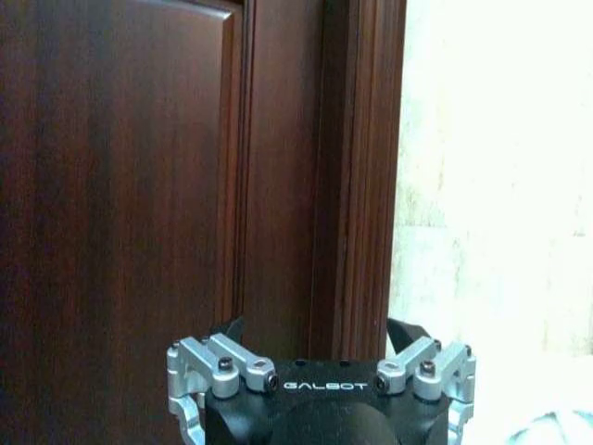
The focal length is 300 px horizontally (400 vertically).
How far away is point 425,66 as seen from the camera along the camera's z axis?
452mm

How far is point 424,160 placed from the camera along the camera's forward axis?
18.17 inches

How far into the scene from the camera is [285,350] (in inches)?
20.50

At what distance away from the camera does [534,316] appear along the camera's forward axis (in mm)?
551

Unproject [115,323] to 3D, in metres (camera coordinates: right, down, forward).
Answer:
(-0.276, 0.109, 0.448)

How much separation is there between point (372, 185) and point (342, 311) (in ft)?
0.459

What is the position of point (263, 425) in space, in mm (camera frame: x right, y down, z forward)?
(-14, 57, 113)

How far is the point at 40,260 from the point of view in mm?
415

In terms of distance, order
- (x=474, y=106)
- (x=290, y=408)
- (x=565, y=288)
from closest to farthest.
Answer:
1. (x=290, y=408)
2. (x=474, y=106)
3. (x=565, y=288)

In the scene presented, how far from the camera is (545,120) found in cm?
53.3

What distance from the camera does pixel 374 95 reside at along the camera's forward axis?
411 mm

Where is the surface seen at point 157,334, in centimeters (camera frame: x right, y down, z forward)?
(-22.1, 12.6, 46.6)

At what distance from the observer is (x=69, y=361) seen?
1.423 feet

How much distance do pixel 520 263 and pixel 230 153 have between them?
1.715 ft

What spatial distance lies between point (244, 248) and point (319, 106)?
21.8cm

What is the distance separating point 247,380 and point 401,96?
0.407 metres

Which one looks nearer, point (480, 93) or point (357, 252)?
point (357, 252)

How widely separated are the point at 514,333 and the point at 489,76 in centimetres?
33.9

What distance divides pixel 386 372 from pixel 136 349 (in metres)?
0.451

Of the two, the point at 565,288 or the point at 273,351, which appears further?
the point at 565,288

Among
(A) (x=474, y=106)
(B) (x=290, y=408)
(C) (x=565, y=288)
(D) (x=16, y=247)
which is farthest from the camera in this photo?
(C) (x=565, y=288)

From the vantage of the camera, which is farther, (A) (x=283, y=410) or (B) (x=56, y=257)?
(B) (x=56, y=257)

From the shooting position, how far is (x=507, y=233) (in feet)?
1.705
